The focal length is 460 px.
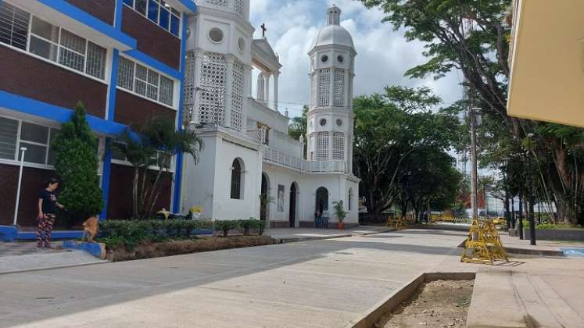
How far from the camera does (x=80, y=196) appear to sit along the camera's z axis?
39.8ft

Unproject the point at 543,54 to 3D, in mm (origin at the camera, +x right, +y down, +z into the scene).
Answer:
(2407, -1050, 4438)

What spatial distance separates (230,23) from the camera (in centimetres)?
2003

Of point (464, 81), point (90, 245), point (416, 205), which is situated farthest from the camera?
point (416, 205)

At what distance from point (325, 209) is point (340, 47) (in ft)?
39.0

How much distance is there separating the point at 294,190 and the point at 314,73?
29.0 ft

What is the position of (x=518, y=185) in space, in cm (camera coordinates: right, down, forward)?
(1237, 117, 2531)

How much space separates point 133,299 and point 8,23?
9314 millimetres

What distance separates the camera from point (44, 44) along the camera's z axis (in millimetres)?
12656

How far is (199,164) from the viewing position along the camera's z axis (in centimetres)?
1867

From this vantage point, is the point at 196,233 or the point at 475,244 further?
the point at 196,233

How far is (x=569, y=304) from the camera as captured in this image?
6258 mm

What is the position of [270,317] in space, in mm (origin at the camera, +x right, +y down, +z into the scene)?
(-255, 1792, 5414)

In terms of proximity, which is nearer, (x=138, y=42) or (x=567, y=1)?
(x=567, y=1)

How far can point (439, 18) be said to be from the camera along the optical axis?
2312cm

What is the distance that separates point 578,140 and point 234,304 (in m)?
20.5

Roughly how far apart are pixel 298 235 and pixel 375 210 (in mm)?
23371

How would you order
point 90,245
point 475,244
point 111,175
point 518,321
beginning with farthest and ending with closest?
point 111,175
point 475,244
point 90,245
point 518,321

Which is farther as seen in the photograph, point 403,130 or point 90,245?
point 403,130

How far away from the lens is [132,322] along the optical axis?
4.86 m

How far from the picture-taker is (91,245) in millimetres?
10305

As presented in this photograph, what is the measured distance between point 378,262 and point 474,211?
15720mm

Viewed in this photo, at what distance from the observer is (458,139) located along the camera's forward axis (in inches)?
1569
